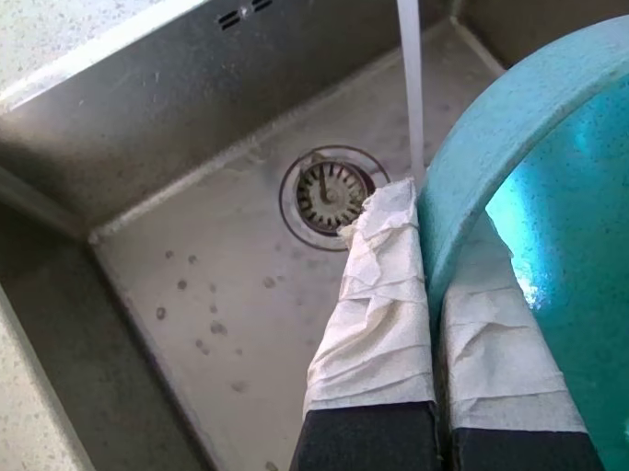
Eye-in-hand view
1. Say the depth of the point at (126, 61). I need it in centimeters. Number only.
46.5
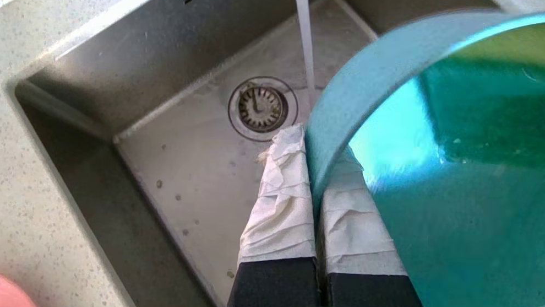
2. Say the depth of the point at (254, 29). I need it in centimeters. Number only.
59.6
